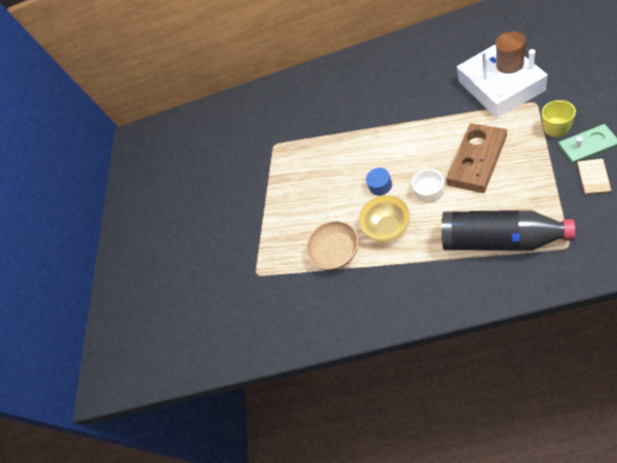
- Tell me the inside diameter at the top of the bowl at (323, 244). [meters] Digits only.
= 0.09
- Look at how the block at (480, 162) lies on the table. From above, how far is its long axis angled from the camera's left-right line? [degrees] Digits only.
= 62
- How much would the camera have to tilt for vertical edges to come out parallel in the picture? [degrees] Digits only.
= 54
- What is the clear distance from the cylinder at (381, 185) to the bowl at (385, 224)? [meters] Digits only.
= 0.02
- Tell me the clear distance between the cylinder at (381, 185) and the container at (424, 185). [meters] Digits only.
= 0.04
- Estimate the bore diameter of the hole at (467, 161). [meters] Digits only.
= 0.02
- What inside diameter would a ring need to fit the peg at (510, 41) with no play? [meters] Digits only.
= 0.05
